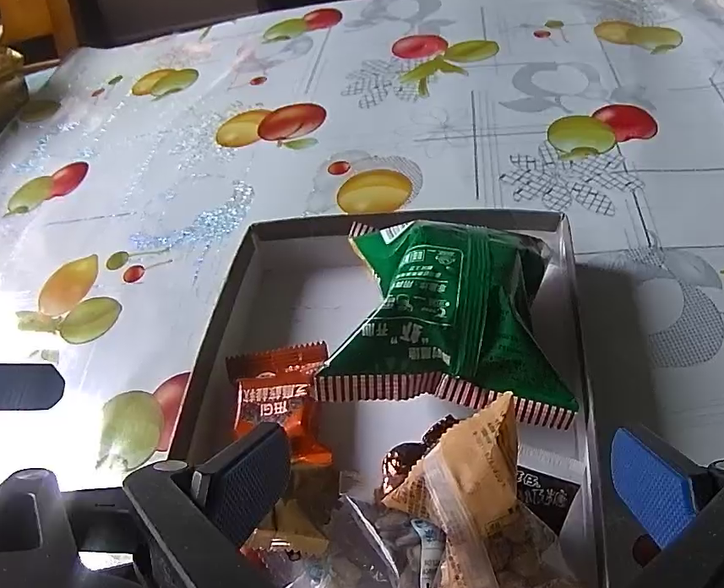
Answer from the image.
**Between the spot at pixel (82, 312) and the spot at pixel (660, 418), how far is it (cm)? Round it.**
38 cm

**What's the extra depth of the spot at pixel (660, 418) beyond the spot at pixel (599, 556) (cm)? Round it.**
6 cm

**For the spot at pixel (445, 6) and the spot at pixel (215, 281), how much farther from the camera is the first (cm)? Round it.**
23 cm

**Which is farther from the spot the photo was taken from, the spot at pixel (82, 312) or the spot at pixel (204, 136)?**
the spot at pixel (204, 136)

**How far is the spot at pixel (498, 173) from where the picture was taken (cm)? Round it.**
44 cm

